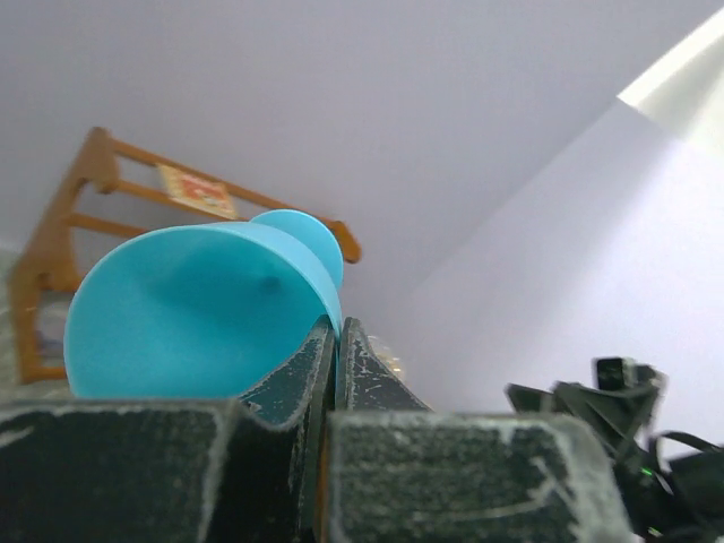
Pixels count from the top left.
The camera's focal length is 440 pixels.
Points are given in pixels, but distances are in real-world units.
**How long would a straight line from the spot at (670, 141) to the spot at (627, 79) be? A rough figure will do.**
16 centimeters.

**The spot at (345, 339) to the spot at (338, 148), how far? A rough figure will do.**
72 centimeters.

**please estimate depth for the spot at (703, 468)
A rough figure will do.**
42 centimeters.

